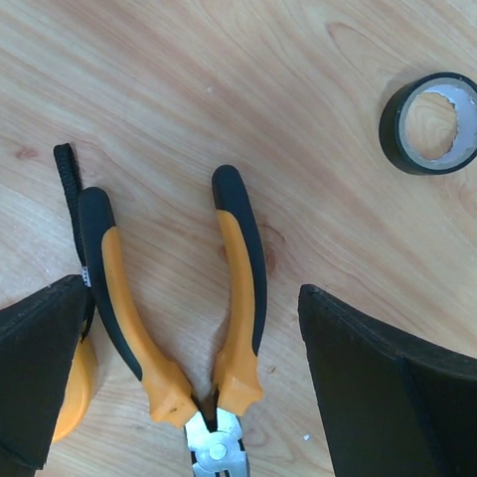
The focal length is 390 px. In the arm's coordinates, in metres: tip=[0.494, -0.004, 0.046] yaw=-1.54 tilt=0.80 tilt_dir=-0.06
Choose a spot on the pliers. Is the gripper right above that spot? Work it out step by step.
Pliers: pixel (216, 444)
Spot straight below the gripper: (185, 278)
Offset right in the picture ≈ 0.014 m
Offset up in the picture ≈ -0.072 m
Picture right, in the arm's axes = (cos(yaw), sin(yaw)) = (cos(-1.54), sin(-1.54)) = (0.031, -1.000)
Picture up, in the arm's axes = (-sin(yaw), cos(yaw)) = (1.000, 0.031)
Move = offset right · picture right + offset up · picture up = 0.014 · (0.031, -1.000) + (-0.072) · (1.000, 0.031) = (-0.072, -0.016) m
Target = tip + move = (0.494, -0.004) + (-0.072, -0.016) = (0.422, -0.020) m
Length of the move = √((-0.072)² + (-0.016)²) = 0.074 m
Lined up (within 0.02 m)? 0.074 ≥ 0.02, so no
